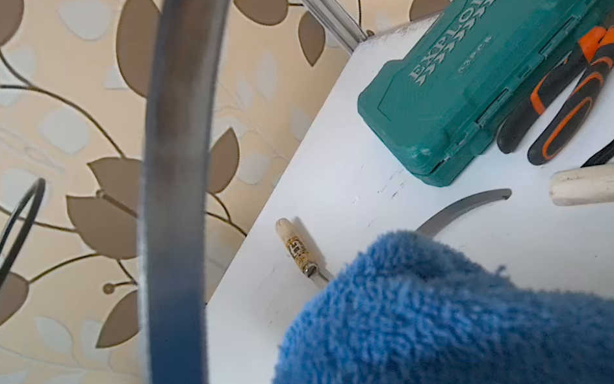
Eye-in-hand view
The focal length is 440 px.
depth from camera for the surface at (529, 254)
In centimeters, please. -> Depth: 31.6 cm.
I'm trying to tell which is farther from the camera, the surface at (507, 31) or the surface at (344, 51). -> The surface at (344, 51), it's more distant.
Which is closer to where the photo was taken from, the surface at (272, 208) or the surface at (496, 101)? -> Closer: the surface at (496, 101)
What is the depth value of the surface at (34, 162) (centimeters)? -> Close to 67.1 cm.
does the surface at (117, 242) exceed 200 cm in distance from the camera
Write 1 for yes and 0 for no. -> 0
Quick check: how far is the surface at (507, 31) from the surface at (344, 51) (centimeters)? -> I'd say 51.3 cm.
